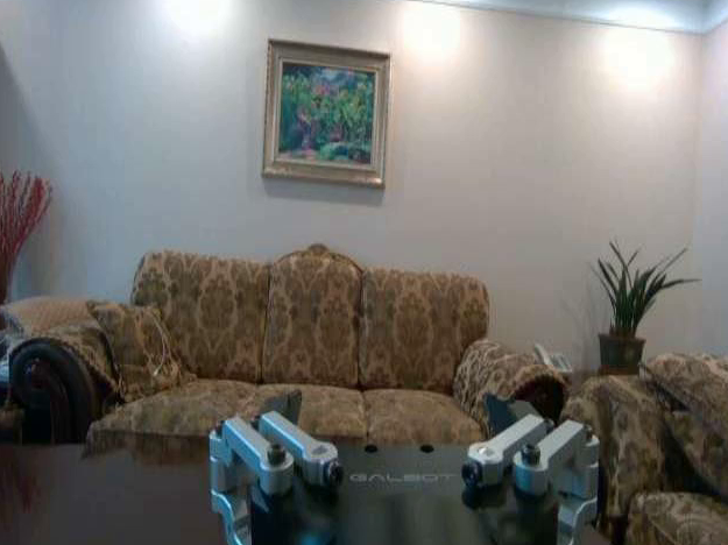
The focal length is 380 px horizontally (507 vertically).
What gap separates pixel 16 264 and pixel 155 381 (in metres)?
1.412

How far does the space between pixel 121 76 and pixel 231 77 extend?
0.685 meters

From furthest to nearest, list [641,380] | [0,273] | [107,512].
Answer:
[0,273] > [641,380] > [107,512]

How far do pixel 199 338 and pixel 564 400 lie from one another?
183.7 cm

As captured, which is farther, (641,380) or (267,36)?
(267,36)

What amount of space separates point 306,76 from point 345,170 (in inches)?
20.41

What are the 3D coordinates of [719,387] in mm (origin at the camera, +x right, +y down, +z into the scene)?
(1149, 278, 1194)

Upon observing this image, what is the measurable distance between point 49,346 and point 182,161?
1.204 metres

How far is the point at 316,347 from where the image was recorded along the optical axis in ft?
7.044

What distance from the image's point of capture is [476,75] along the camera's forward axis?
256.1 cm

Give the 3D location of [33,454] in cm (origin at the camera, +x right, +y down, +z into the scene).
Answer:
(-91.7, 37.9, 105.6)

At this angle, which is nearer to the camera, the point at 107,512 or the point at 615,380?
the point at 107,512

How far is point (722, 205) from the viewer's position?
2.468 metres

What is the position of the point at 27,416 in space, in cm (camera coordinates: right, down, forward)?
(-136.6, 43.8, 154.7)

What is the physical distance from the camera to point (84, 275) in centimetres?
240.2

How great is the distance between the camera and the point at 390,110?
2.510 metres

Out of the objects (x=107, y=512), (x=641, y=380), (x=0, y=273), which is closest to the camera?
(x=107, y=512)

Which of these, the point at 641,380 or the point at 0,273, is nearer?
the point at 641,380

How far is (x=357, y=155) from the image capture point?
2514mm

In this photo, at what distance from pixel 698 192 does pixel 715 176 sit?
0.439 ft

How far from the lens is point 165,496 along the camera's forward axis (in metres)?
0.886

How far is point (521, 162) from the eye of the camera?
2570mm

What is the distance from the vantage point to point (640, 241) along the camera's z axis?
261.6 cm
